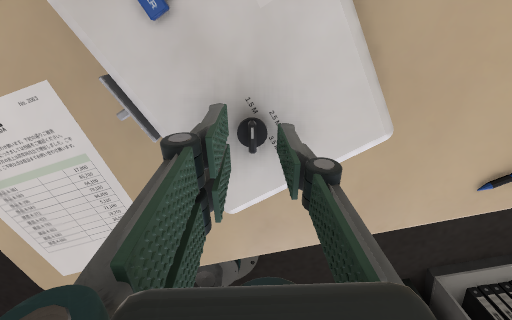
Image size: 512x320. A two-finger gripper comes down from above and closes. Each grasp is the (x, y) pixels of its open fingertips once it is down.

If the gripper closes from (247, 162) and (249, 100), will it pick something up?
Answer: Yes

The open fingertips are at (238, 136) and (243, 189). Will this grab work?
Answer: No

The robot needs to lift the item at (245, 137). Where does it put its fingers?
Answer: [[226, 134], [278, 132]]

